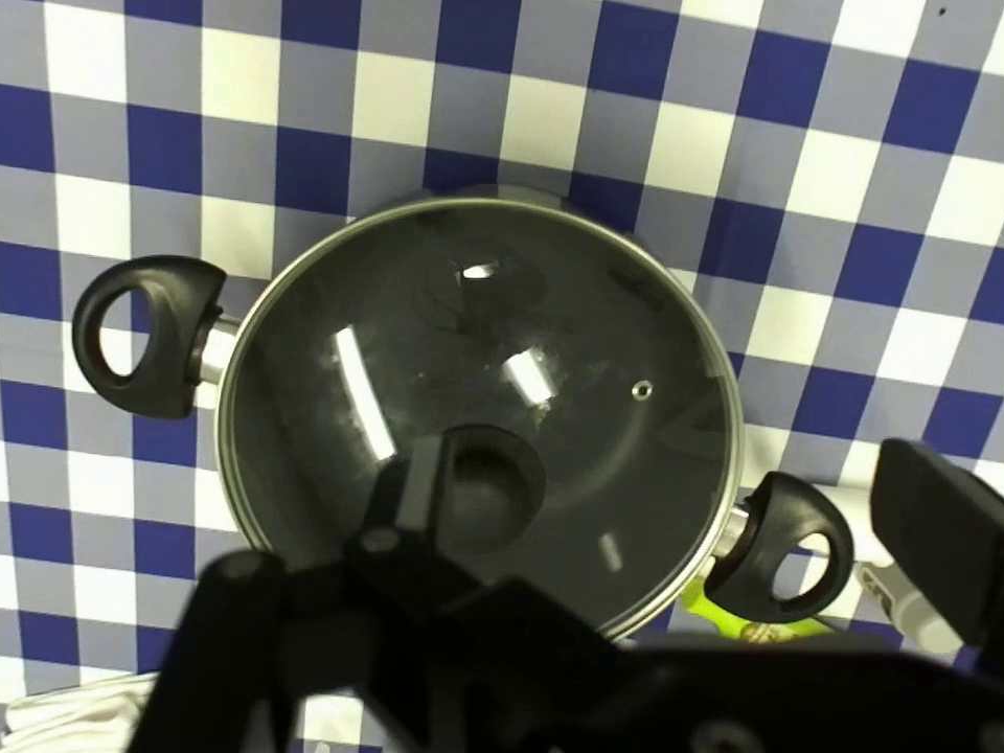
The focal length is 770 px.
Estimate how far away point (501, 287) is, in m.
0.418
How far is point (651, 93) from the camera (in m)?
0.401
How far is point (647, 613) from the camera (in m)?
0.377
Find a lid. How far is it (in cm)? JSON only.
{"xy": [475, 320], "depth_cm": 42.6}
